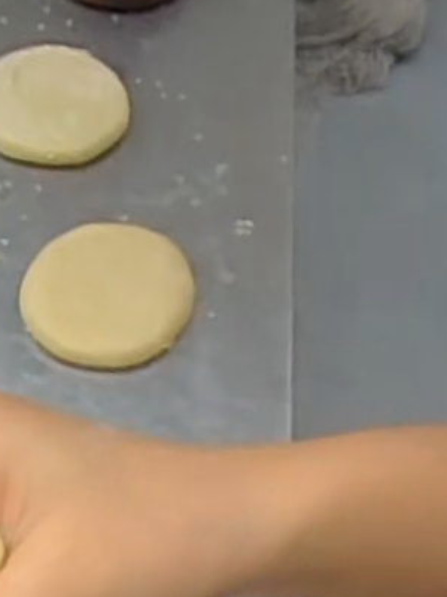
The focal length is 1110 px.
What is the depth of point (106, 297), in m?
0.411
